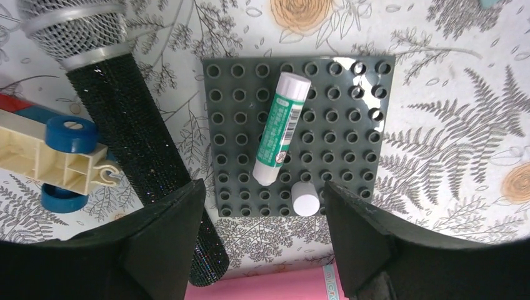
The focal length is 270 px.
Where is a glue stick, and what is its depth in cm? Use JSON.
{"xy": [293, 85], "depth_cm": 15.9}
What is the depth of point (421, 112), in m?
0.199
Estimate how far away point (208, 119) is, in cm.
19.1
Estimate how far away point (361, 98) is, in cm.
18.2
